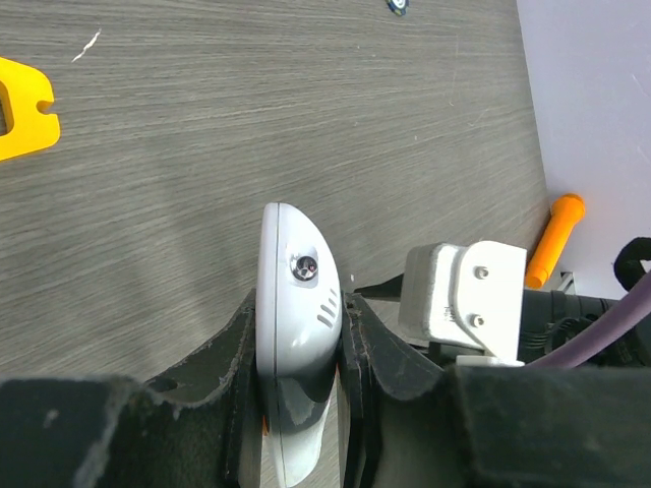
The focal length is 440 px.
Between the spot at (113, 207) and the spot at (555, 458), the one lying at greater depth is the spot at (113, 207).
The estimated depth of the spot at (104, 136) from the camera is 23 centimetres.
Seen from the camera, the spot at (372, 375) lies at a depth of 8 centimetres.
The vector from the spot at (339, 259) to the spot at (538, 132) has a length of 54 centimetres.
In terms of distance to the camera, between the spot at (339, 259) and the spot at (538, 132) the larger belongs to the spot at (538, 132).
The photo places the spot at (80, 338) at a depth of 21 centimetres.
